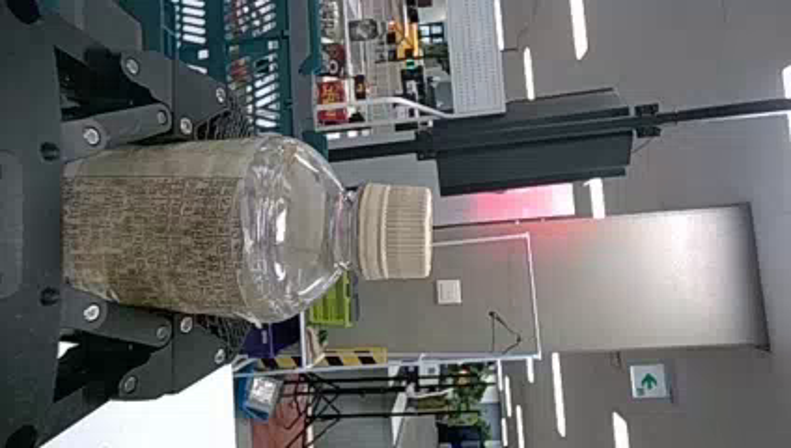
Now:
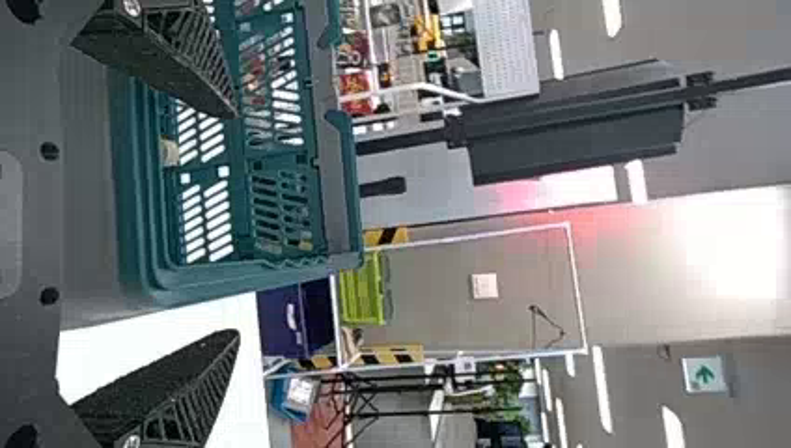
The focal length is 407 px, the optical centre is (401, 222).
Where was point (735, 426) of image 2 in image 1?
[674, 429]
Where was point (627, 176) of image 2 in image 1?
[587, 192]
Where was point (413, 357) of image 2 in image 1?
[376, 359]
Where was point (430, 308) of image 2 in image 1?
[395, 312]
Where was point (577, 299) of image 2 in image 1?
[534, 307]
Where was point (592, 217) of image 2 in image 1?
[551, 230]
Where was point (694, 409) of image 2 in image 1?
[639, 414]
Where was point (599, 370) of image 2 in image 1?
[557, 376]
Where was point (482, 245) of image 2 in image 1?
[447, 252]
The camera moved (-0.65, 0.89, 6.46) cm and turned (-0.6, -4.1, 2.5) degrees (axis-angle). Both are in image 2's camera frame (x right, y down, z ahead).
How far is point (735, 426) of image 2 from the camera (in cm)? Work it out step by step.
Same point in image 1: (674, 429)
Lens distortion: small
With the camera's turn undone = (674, 429) rotated by (0.6, 4.1, -2.5) degrees = (726, 421)
Parallax in x = 726 - 735 = -9 px, too small to triangulate
Depth: about 260.1 cm
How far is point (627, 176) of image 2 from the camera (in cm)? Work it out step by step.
Same point in image 1: (587, 192)
Lens distortion: small
With the camera's turn undone = (587, 192) rotated by (0.6, 4.1, -2.5) degrees = (622, 177)
Parallax in x = 622 - 627 = -5 px, too small to triangulate
Depth: about 324.0 cm
